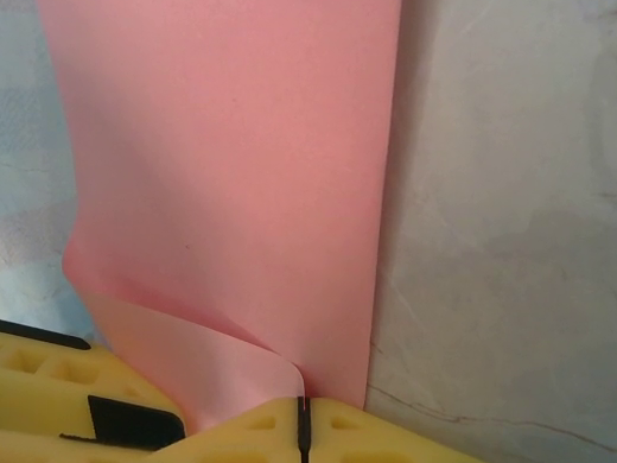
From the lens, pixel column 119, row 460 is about 0.08 m away.
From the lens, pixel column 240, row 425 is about 0.08 m away.
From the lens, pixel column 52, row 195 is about 0.14 m away.
